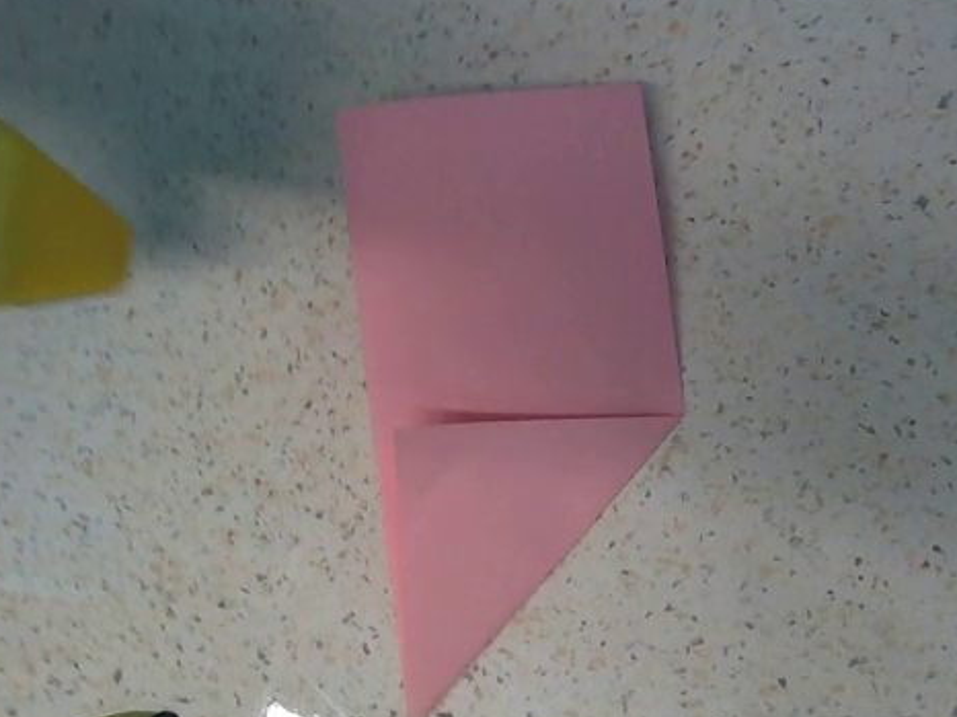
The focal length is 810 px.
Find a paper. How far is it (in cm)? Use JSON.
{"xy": [506, 333], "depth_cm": 26.0}
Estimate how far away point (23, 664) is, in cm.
29.3
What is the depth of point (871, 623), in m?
0.224
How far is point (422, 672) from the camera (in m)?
0.255
